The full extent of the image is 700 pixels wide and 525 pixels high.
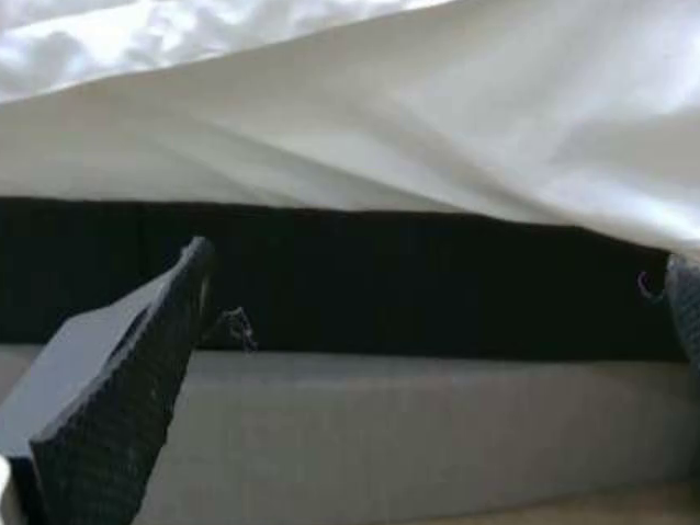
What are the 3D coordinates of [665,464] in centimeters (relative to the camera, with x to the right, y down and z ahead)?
(38.7, 18.6, 61.5)

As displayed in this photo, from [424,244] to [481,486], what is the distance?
0.242m

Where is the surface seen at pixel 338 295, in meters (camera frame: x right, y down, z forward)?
(-0.010, 0.025, 0.542)

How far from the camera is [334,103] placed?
0.459 meters

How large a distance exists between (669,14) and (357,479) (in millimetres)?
464

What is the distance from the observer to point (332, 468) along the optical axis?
0.595 m

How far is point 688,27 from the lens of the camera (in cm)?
43.4

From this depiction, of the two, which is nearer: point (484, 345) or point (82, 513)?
point (82, 513)

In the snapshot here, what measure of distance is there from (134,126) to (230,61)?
0.097 meters

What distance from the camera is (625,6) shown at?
43.8 centimetres

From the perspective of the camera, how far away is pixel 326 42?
0.437m

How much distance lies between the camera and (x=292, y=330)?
558 millimetres

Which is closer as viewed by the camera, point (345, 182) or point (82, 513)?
point (82, 513)

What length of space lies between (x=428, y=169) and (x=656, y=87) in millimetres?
205

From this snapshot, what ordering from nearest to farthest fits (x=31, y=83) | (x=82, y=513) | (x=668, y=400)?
(x=82, y=513) → (x=31, y=83) → (x=668, y=400)

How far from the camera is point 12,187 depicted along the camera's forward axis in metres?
0.520

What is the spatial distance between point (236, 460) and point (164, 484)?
0.085 m

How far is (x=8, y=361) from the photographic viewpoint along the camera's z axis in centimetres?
60.0

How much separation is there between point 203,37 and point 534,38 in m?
0.267

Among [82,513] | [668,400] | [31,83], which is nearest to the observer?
[82,513]

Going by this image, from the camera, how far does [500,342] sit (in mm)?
550

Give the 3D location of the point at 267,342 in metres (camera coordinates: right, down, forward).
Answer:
(-0.084, 0.063, 0.565)
